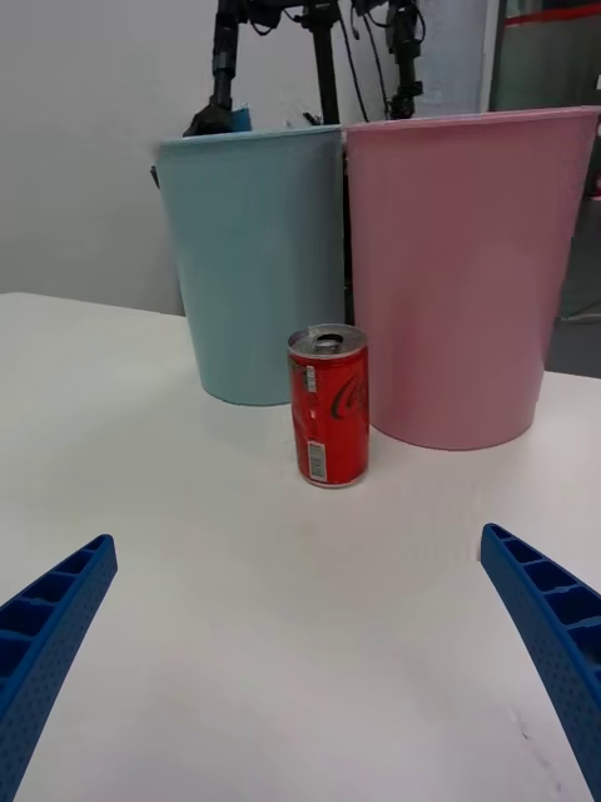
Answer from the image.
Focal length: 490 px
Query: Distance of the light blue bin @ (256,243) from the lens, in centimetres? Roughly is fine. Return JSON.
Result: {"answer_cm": 38}
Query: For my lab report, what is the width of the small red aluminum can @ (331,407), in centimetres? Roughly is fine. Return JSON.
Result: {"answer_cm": 5}
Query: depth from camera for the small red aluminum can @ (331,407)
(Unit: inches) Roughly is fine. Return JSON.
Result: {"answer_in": 12}
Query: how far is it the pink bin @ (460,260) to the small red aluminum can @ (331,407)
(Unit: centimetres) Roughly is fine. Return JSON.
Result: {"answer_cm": 12}
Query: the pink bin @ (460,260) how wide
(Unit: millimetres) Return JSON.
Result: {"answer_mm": 140}
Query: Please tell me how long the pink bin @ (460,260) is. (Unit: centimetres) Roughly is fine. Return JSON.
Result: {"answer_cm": 22}
